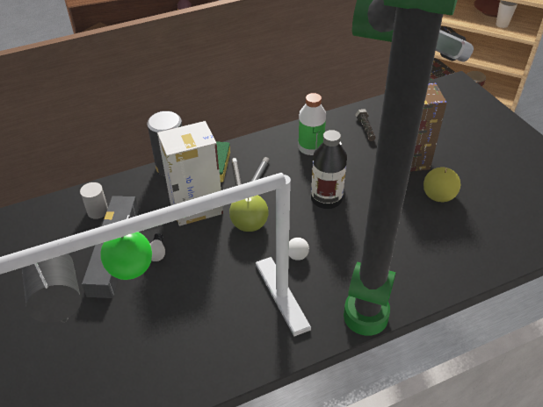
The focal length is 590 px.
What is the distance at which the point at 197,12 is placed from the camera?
141.1 centimetres

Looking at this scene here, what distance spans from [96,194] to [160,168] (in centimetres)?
15.4

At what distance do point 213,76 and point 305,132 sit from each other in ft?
1.42

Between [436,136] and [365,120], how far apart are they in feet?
0.64

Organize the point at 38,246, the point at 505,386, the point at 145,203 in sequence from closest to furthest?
the point at 38,246, the point at 505,386, the point at 145,203

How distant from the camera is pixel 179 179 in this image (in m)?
1.04

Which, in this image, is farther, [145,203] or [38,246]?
[145,203]

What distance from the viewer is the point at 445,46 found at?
81.0 cm

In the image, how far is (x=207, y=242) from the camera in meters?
1.09

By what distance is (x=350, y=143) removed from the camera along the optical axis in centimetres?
128.6

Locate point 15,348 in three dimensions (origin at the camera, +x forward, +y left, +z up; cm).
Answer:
(93.0, 40.9, -23.2)

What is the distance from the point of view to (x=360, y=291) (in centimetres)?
88.4

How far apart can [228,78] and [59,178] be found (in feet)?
1.69

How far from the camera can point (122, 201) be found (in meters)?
1.11

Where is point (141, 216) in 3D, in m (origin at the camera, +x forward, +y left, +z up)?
(0.749, 0.164, -0.016)

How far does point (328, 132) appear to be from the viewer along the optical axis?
106.6 centimetres
